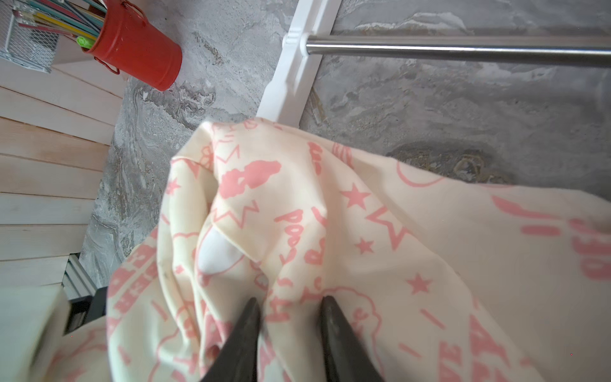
Prompt: In this photo, does the surface at (x=190, y=93) lie less than 15 centimeters from the point the shot was taken from? (Y/N)
Response: N

Prompt: Camera-to-surface at (x=481, y=112) range, in centimetres?
Response: around 17.4 centimeters

Prompt: Given the surface at (x=480, y=70) and the surface at (x=227, y=221), return the one farther from the camera.
Response: the surface at (x=480, y=70)

Prompt: Quick one: the surface at (x=76, y=83) or the surface at (x=295, y=64), which is farther out from the camera?
Response: the surface at (x=76, y=83)

